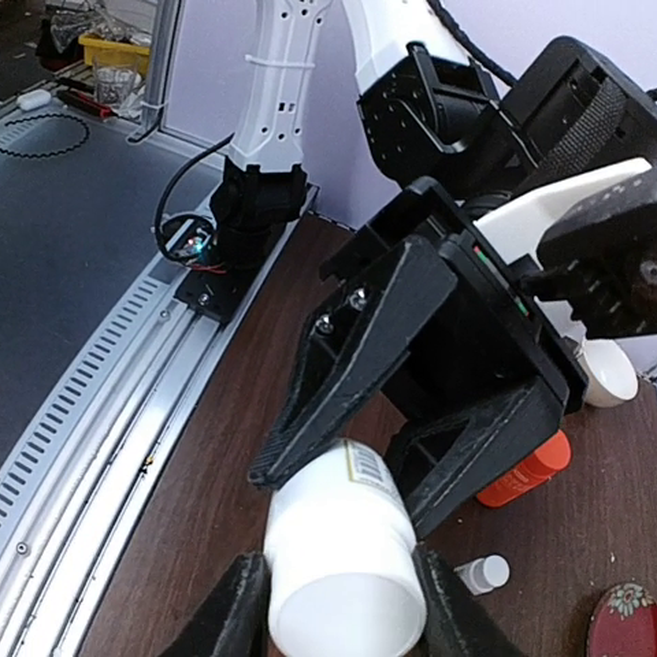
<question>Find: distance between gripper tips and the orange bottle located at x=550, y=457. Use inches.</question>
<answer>14.1 inches</answer>
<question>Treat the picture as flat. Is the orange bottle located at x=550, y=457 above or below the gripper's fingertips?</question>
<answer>above</answer>
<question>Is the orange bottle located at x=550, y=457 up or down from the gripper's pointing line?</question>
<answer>down</answer>
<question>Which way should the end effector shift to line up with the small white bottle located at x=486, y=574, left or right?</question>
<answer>right</answer>
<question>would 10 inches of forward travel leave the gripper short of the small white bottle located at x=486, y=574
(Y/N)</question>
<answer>N</answer>
